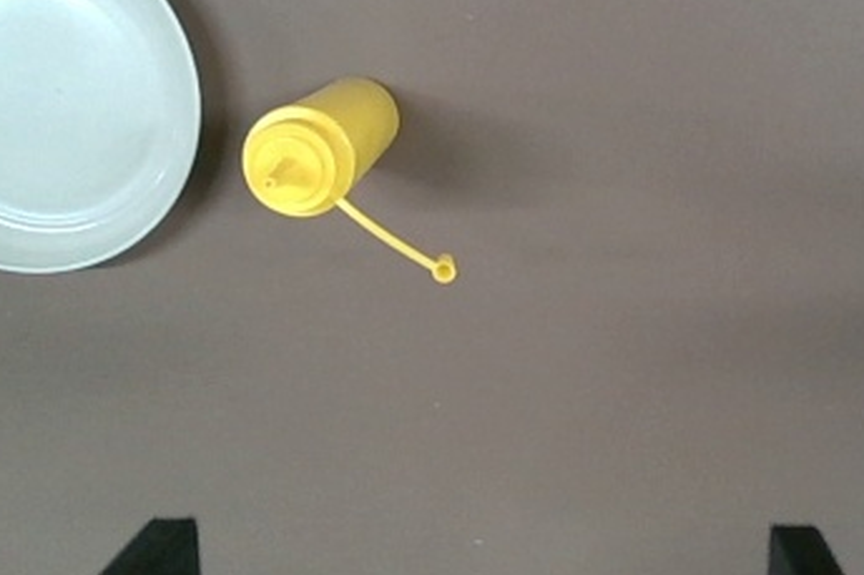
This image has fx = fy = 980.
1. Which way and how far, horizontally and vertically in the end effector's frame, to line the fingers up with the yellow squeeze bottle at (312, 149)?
left 0.086 m / up 0.050 m
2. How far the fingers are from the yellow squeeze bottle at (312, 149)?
roughly 0.261 m
